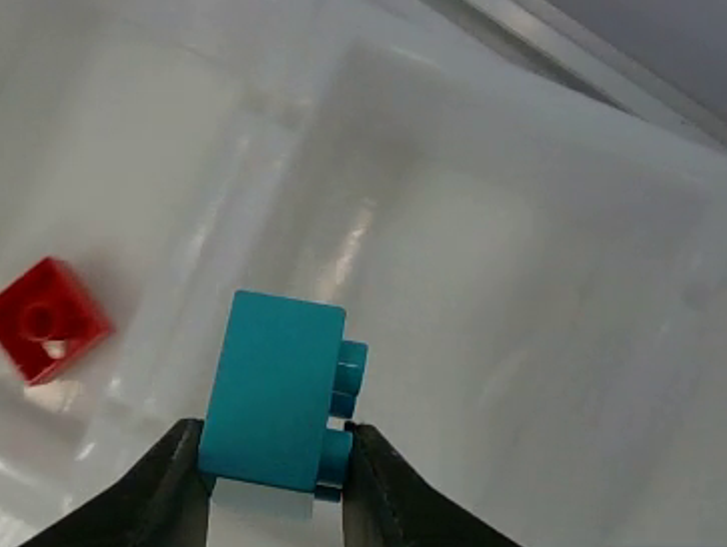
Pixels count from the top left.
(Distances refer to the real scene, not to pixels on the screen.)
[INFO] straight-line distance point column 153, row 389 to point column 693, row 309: 0.139 m
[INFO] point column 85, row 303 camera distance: 0.251 m
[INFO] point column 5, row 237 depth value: 0.274 m
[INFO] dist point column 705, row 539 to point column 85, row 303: 0.222 m
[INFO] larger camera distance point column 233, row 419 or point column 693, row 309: Point column 693, row 309
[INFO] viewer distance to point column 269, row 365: 0.127 m
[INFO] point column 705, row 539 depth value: 0.273 m
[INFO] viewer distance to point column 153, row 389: 0.202 m
